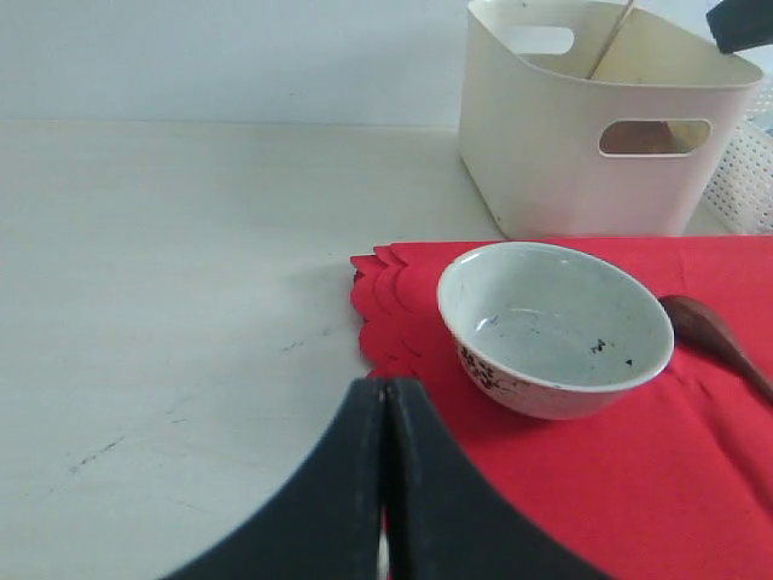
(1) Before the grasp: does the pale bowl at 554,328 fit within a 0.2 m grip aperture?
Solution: yes
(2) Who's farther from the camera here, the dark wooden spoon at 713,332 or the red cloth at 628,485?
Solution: dark wooden spoon
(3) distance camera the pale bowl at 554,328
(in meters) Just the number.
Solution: 0.396
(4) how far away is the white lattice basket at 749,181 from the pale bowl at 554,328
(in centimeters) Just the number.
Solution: 24.4
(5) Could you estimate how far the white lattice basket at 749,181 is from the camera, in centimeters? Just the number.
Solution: 50.0
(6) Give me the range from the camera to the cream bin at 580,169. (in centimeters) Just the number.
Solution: 41.7
